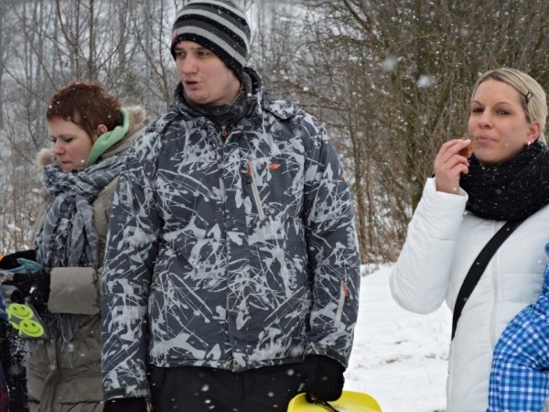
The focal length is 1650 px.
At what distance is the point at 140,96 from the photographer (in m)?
20.7

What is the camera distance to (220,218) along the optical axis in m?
4.51

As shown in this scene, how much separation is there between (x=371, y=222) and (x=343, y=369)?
56.8 ft

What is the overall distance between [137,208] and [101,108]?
129 cm

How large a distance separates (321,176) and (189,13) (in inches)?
23.7

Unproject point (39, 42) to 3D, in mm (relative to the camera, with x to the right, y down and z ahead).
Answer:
(-2433, -1694, 17266)

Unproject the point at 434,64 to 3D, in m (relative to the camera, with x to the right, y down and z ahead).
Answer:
(2.19, -1.94, 22.67)

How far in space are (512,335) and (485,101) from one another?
76 cm

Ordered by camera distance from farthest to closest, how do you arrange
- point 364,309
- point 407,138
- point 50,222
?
point 407,138, point 364,309, point 50,222

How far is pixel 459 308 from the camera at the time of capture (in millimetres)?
4421

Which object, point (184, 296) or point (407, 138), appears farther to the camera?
point (407, 138)

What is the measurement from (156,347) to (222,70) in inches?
32.3

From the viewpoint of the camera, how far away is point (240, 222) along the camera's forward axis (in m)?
4.51

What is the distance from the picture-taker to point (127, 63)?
19.3 meters

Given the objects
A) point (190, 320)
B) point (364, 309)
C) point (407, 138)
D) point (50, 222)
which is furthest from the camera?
point (407, 138)

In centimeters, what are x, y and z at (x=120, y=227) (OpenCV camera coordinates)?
(-43, 6, 462)

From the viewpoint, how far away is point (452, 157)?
14.5ft

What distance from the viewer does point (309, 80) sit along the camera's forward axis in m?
25.8

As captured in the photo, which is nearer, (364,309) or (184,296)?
(184,296)

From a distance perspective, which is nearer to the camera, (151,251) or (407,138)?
(151,251)

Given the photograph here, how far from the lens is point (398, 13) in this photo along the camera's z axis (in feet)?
78.0

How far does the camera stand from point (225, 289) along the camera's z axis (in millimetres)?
4476

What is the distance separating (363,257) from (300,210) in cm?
1699
